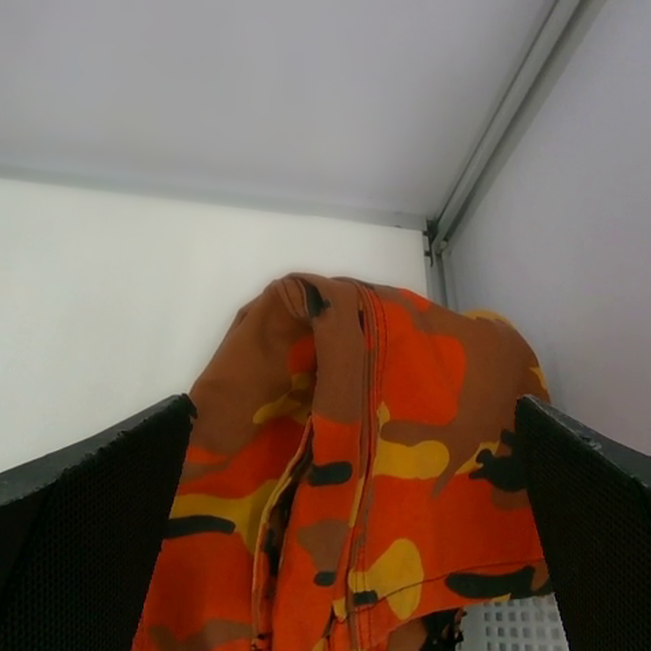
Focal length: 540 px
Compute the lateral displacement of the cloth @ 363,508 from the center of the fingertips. 4 mm to the right
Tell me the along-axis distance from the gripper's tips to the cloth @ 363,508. 38 mm
